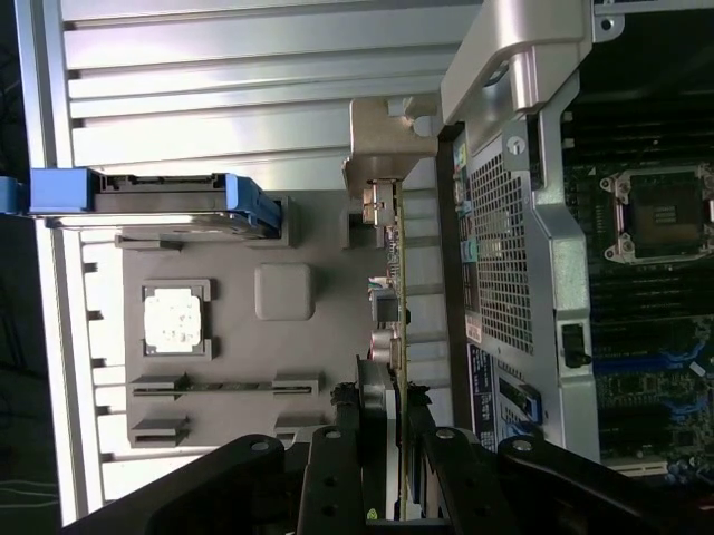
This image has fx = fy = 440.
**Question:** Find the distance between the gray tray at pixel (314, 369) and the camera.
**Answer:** approx. 35.9cm

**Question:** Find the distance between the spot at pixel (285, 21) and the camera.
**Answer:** approx. 36.0cm

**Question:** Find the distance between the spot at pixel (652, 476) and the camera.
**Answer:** approx. 34.6cm

